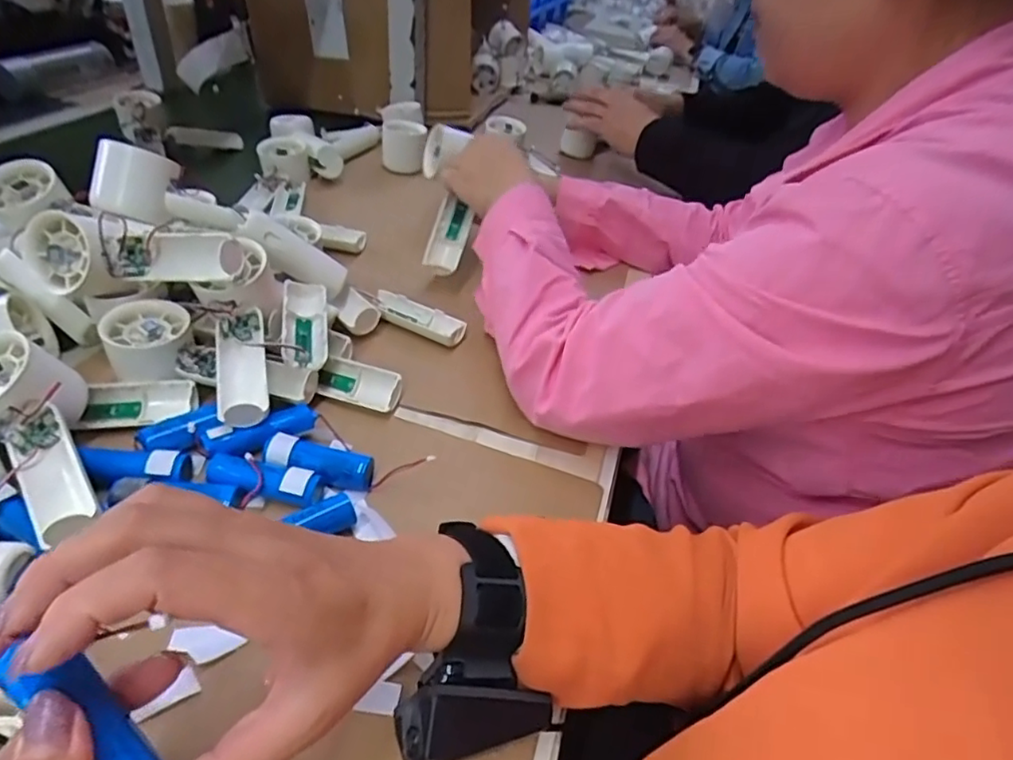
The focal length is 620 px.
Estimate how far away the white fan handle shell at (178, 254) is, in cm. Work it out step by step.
Edges: (113, 257), (244, 257)
Real span ≈ 9.3 cm
Span in the image = 244 - 113 = 131 px
Depth = focal length × real span / span in the image = 620 × 9.3 / 131 = 44.0 cm
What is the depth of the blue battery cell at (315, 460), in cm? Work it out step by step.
Edges: (263, 448), (373, 477)
Real span ≈ 7.7 cm
Span in the image = √((373 - 263)² + (477 - 448)²) = 114 px
Depth = focal length × real span / span in the image = 620 × 7.7 / 114 = 41.9 cm
